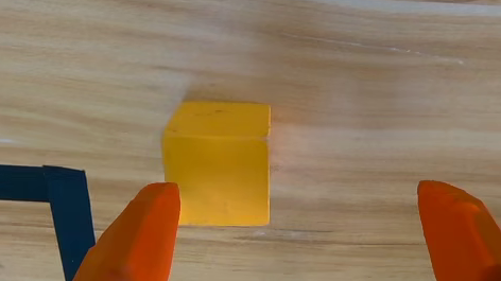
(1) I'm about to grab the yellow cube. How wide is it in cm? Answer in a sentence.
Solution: That'd be about 3.8 centimetres.
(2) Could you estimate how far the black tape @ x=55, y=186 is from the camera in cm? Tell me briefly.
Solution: About 20.2 centimetres.
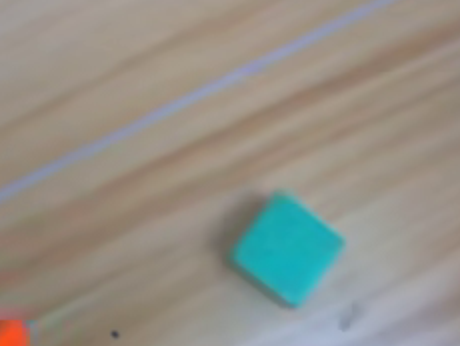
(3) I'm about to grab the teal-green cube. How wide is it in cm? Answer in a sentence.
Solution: That'd be about 3.9 centimetres.
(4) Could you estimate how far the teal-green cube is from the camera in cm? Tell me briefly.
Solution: About 36.5 centimetres.
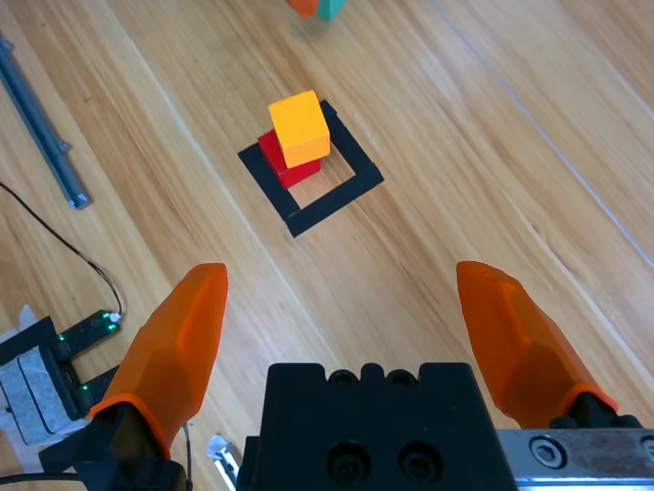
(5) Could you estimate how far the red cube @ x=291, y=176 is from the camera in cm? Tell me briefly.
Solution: About 36.7 centimetres.
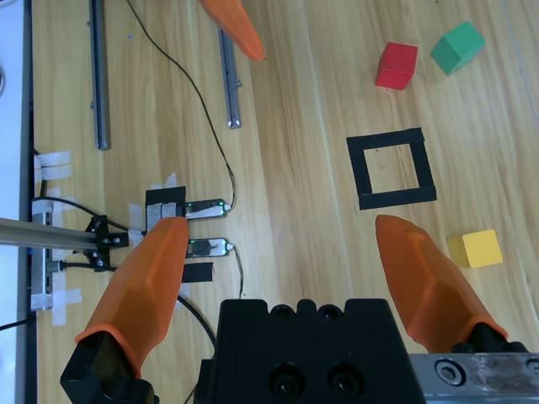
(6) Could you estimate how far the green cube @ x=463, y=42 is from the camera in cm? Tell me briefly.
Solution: About 42.3 centimetres.
